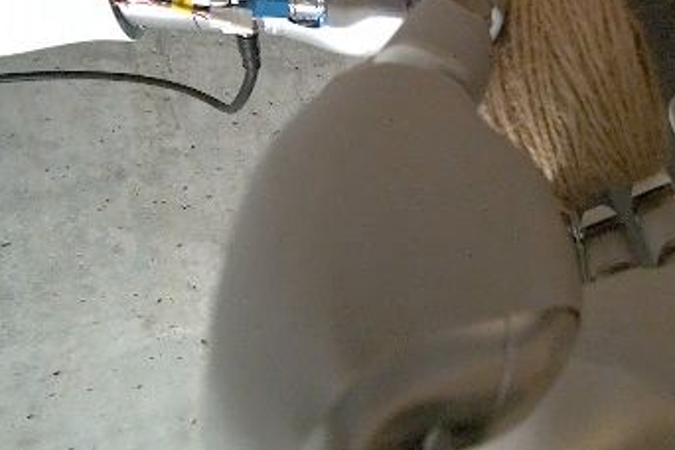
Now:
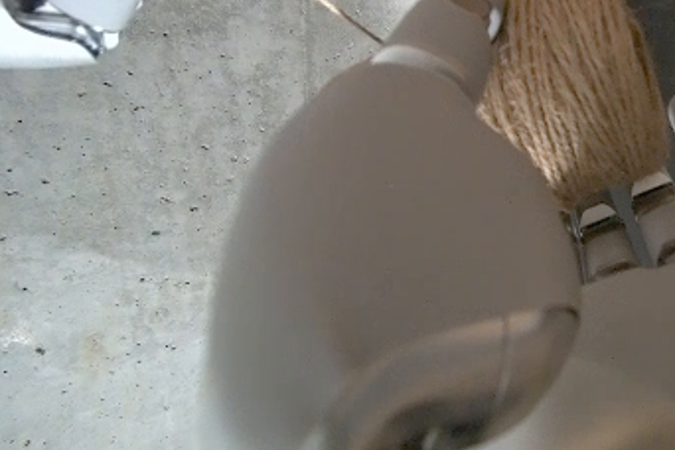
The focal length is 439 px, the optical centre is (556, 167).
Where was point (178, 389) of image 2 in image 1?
hidden
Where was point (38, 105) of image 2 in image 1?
[205, 131]
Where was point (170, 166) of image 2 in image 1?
hidden
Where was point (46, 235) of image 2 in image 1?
[208, 240]
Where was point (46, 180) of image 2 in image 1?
[209, 193]
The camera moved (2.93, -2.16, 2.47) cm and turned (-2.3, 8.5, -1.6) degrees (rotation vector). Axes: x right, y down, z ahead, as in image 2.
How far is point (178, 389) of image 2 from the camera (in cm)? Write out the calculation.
Same point in image 1: hidden, so can't triangulate
Depth by eye ≈ 75.0 cm
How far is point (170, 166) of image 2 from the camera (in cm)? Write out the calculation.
Same point in image 1: hidden, so can't triangulate
Depth by eye ≈ 68.0 cm
